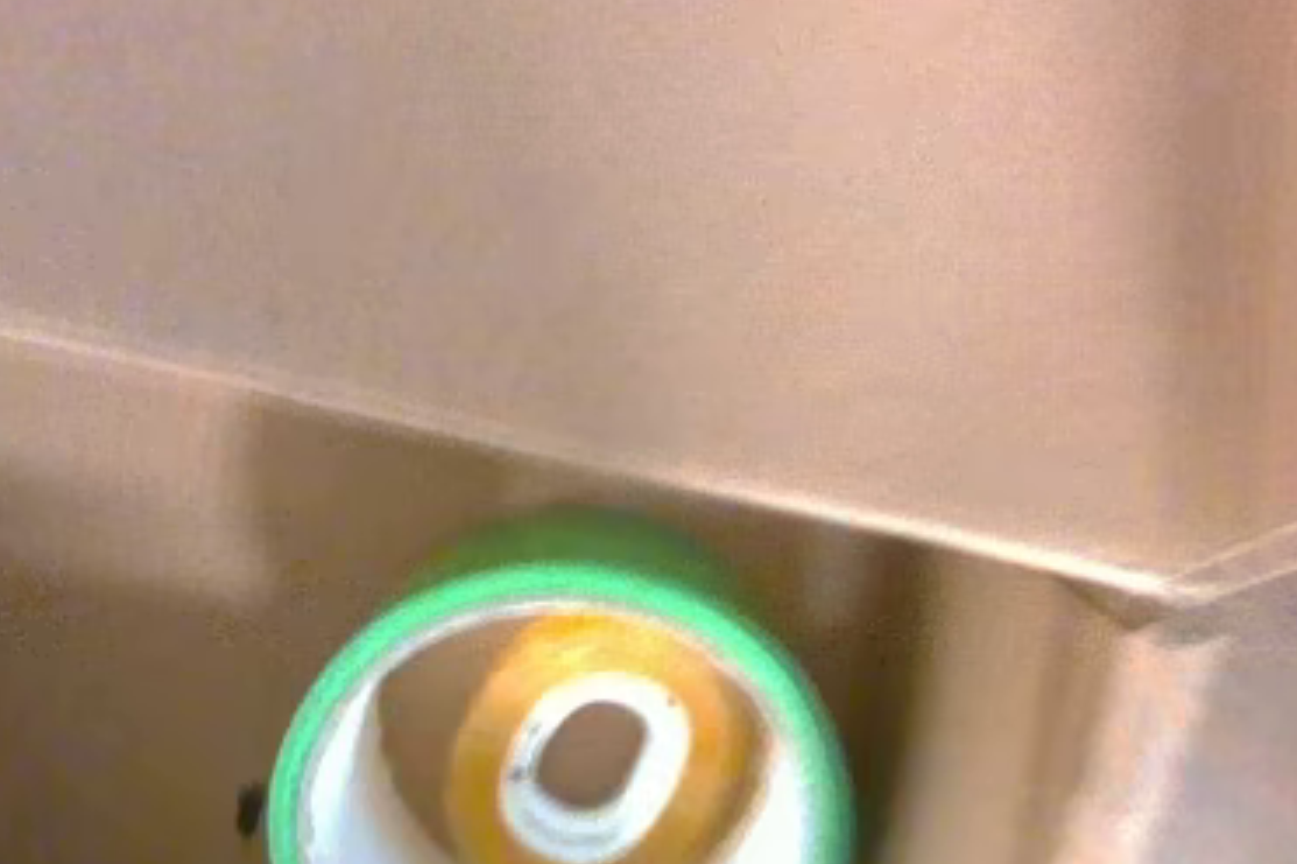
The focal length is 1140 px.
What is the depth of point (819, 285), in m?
0.129
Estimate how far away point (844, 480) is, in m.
0.125
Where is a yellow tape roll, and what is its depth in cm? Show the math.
Location: (578, 858)
Edges: (470, 707), (720, 832)
Span in pixels = sqrt((720 - 470)**2 + (832 - 707)**2) = 280 px
True span ~ 5.6 cm
Depth = focal length * true span / span in pixels = 1140 * 5.6 / 280 = 22.8 cm
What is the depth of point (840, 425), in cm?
12.6
